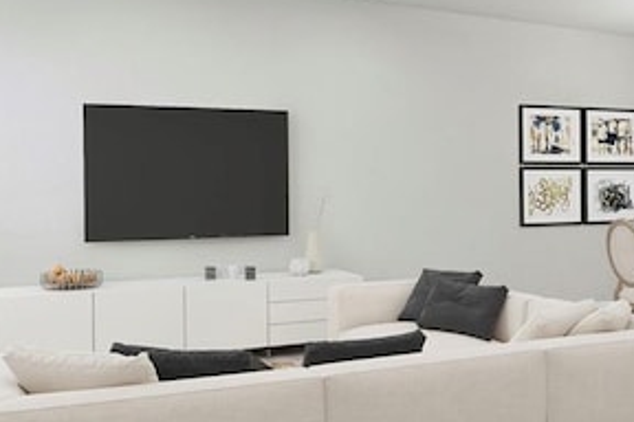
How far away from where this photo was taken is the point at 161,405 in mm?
2525

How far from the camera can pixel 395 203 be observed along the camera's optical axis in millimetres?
6565

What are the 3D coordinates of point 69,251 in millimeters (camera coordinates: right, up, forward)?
(-1724, -280, 5516)

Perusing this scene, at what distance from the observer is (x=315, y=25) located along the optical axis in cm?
627

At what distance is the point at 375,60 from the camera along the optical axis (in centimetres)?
650

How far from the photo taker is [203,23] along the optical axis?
588 cm

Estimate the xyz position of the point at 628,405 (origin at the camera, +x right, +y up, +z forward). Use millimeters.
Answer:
(1343, -836, 3362)

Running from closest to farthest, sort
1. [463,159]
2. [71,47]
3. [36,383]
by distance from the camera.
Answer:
[36,383] < [71,47] < [463,159]

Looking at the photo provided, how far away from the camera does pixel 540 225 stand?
7.27 metres

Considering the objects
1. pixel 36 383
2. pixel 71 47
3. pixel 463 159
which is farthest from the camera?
pixel 463 159

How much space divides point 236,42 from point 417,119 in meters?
1.70

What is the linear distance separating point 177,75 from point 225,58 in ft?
1.33

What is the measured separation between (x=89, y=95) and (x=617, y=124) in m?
5.05

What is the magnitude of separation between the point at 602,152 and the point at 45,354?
6.25 metres

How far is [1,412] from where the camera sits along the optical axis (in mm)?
2347

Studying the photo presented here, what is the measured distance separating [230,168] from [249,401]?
11.2 ft

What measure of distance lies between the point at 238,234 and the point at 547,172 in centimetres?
312

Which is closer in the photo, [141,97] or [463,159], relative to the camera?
[141,97]

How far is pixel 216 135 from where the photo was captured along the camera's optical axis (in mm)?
5873

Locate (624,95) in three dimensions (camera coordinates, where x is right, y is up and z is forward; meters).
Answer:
(3.07, 1.16, 7.71)

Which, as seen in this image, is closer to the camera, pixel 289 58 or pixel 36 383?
pixel 36 383

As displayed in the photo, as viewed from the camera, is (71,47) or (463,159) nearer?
(71,47)

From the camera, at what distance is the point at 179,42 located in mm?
5811
